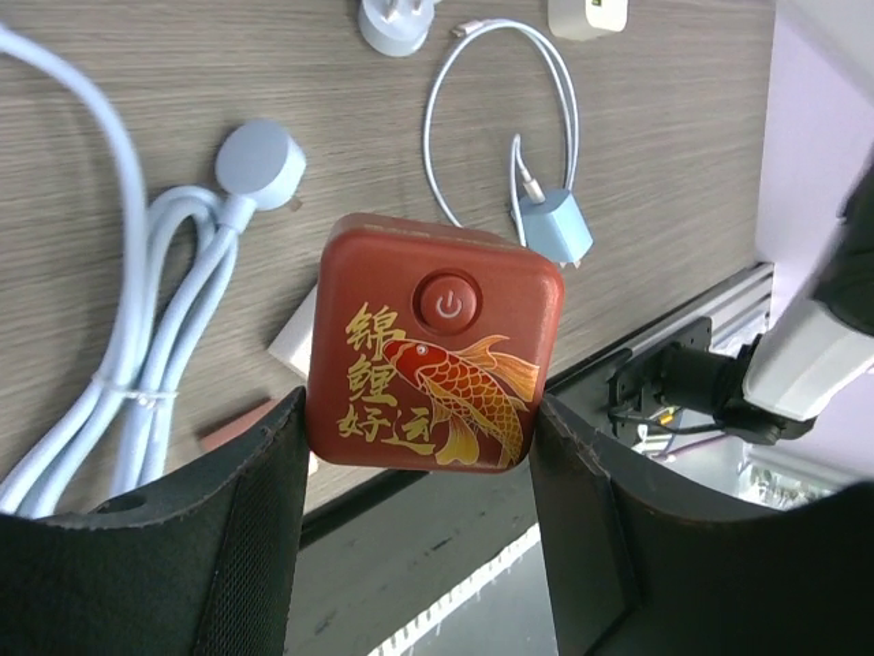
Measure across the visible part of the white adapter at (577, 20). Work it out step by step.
Real size ~ 5.5 cm
Endpoints: (548, 20), (627, 20)
Size in pixels = 627 - 548 = 79 px
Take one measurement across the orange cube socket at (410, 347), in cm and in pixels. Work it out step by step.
Real size ~ 5.5 cm
Endpoints: (314, 332), (546, 368)
Size in pixels = sqrt((546 - 314)**2 + (368 - 332)**2) = 235 px
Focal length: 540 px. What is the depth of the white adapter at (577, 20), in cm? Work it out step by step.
Depth = focal length * real size / size in pixels = 540 * 5.5 / 79 = 37.6 cm
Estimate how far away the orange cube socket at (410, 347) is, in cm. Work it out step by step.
Depth = focal length * real size / size in pixels = 540 * 5.5 / 235 = 12.6 cm
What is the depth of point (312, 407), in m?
0.120
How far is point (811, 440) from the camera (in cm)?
78.0
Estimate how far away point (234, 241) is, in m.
0.236
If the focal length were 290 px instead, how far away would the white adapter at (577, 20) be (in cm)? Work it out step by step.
Depth = focal length * real size / size in pixels = 290 * 5.5 / 79 = 20.2 cm
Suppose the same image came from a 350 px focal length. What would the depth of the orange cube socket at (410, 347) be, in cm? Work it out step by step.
Depth = focal length * real size / size in pixels = 350 * 5.5 / 235 = 8.2 cm
